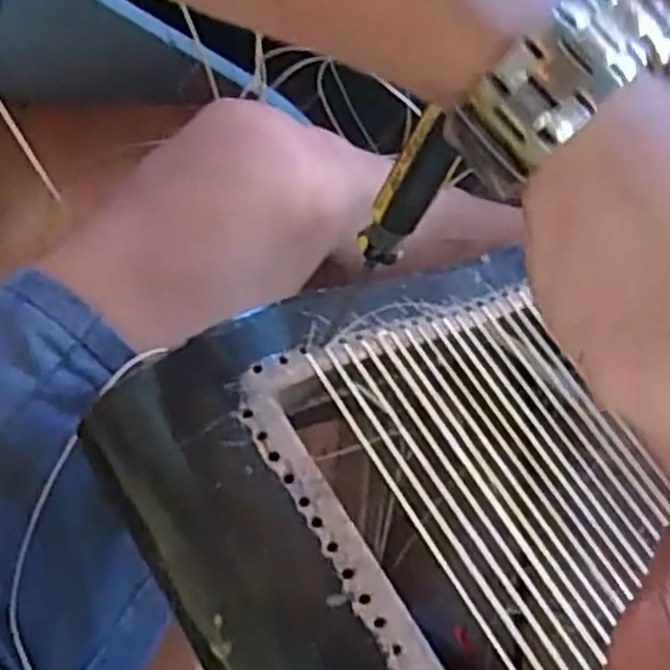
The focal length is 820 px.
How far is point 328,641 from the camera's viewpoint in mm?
367

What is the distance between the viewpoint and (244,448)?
399 millimetres

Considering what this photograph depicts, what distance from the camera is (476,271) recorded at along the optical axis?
0.54 m

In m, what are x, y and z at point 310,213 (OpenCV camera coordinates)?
(-0.014, -0.081, 0.541)

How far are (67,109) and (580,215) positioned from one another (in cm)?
53.8

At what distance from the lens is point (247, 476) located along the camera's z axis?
1.298 ft

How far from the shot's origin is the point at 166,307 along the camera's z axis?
48.6 centimetres

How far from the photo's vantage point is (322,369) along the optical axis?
42.5 cm

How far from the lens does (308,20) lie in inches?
8.45

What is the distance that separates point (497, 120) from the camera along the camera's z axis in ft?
0.60

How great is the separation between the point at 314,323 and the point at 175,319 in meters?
0.10

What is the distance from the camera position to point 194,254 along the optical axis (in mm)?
497

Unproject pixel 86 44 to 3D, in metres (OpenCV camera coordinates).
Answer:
(-0.165, -0.199, 0.576)

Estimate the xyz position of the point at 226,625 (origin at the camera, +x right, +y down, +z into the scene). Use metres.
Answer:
(-0.046, 0.128, 0.385)
